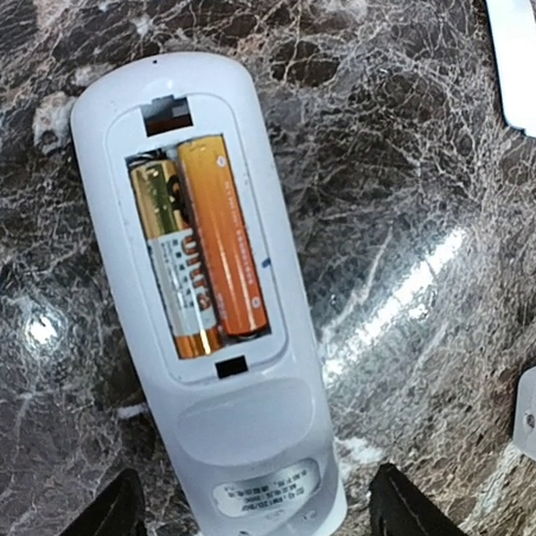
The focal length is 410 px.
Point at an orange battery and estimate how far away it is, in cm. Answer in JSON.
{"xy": [205, 167], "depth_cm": 8.3}
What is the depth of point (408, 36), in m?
0.11
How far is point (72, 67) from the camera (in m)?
0.09
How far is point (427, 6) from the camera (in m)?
0.11
